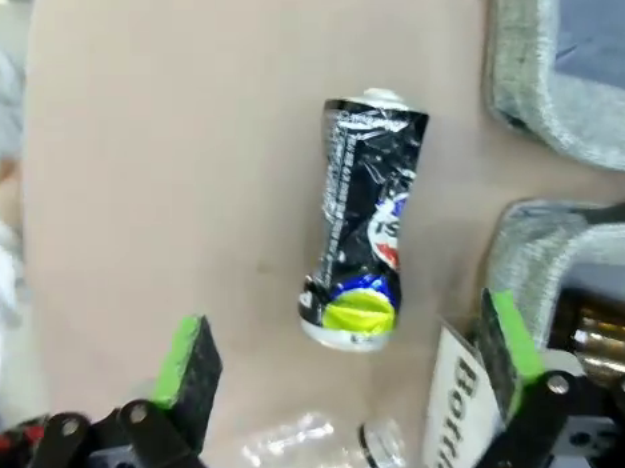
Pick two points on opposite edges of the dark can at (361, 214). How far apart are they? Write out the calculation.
Real size: about 13.2 cm
Endpoints: (342, 348), (379, 89)
Apparent size = sqrt((379 - 342)^2 + (348 - 89)^2) = 262 px
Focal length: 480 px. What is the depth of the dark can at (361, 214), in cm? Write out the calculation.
Distance from the camera = focal length * real size / apparent size = 480 * 13.2 / 262 = 24.2 cm
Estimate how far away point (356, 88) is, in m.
0.277
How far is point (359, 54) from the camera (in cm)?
27.4
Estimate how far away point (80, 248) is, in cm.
31.4
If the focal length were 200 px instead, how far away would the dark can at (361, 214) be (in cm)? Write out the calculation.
Distance from the camera = focal length * real size / apparent size = 200 * 13.2 / 262 = 10.1 cm
